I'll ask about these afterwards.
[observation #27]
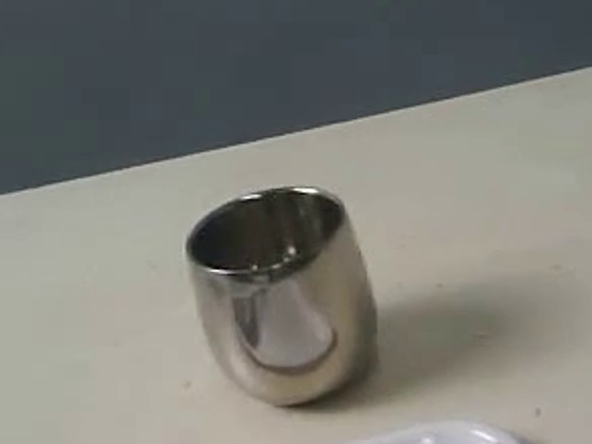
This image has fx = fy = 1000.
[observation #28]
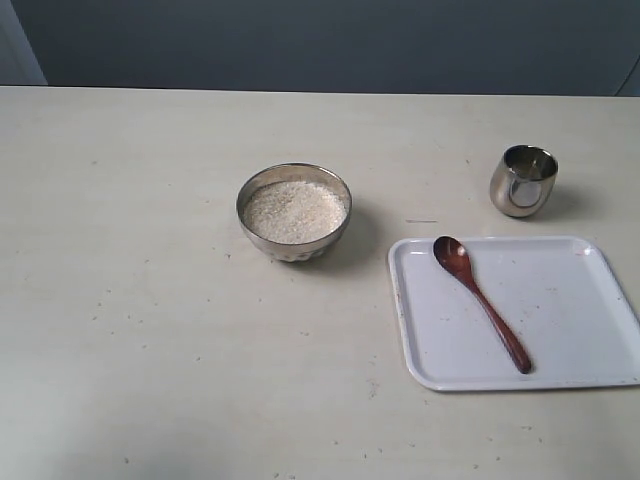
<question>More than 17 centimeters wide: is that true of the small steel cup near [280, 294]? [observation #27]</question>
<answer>No</answer>
